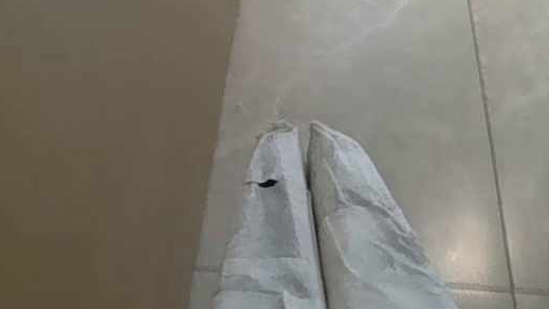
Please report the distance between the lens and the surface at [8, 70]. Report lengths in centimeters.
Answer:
30.7
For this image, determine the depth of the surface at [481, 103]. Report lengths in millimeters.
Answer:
1077
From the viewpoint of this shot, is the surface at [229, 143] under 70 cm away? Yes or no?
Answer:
no
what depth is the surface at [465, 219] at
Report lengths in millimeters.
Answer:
933
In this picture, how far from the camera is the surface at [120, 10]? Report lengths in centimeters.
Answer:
48.4
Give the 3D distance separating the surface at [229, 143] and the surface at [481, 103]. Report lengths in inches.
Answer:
15.4
